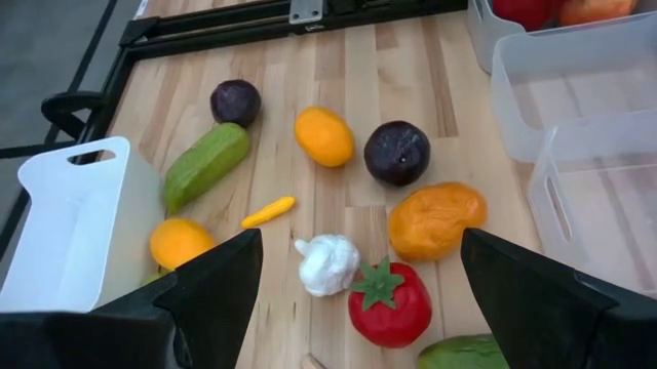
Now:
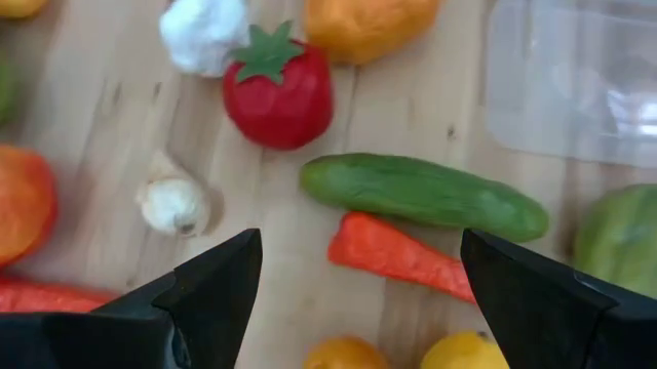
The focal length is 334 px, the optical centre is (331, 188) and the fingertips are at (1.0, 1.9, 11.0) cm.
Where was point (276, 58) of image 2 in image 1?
[385, 286]
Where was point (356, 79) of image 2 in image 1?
[437, 268]
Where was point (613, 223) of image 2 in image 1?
out of view
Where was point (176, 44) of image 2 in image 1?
[310, 282]
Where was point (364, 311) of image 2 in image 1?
out of view
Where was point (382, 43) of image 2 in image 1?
[451, 247]
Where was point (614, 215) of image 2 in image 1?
out of view
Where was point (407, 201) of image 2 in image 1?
out of view
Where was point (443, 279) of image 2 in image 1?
out of view
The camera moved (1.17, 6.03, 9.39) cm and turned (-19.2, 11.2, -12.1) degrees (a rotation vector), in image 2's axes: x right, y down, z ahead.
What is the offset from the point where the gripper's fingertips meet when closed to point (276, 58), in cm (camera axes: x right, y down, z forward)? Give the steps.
Match in image 1: (385, 286)
Lens distortion: small
Without the rotation = (385, 286) rotated by (19.2, -11.2, 12.1) degrees = (309, 173)
Disparity in y = 173 - 58 = 115 px
Pixels from centre = 173 - 188 = -15 px
Depth = (focal length * move down - pixels from centre * move ahead) / disparity = (334 * 6.03 - (-15) * 9.39) / 115 = (2014.02 - (-140.85)) / 115 = 2154.87 / 115 = 18.7 cm
Right of the camera = (x - centre x) * depth / focal length = (276 - 331) * 18.7 / 334 = -3.1 cm
Down from the camera = (y - centre y) * depth / focal length = (58 - 188) * 18.7 / 334 = -7.3 cm
From the fingertips = (right, down, depth) - fingertips = (-3.1, -7.3, 18.7) - (1.0, 1.9, 11.0) = (-4.1, -9.2, 7.7) cm
Would closing now pinch that exact spot? no
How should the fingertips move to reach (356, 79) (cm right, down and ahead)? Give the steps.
Match in image 1: (437, 268)
Lens distortion: small
Without the rotation = (437, 268) rotated by (19.2, -11.2, 12.1) degrees = (360, 166)
Disparity in y = 166 - 79 = 87 px
Pixels from centre = 166 - 188 = -22 px
Depth = (focal length * move down - pixels from centre * move ahead) / disparity = (334 * 6.03 - (-22) * 9.39) / 87 = (2014.02 - (-206.58)) / 87 = 2220.6 / 87 = 25.5 cm
Right of the camera = (x - centre x) * depth / focal length = (356 - 331) * 25.5 / 334 = 1.9 cm
Down from the camera = (y - centre y) * depth / focal length = (79 - 188) * 25.5 / 334 = -8.3 cm
From the fingertips = (right, down, depth) - fingertips = (1.9, -8.3, 25.5) - (1.0, 1.9, 11.0) = (0.9, -10.2, 14.5) cm
Would closing now pinch that exact spot? no
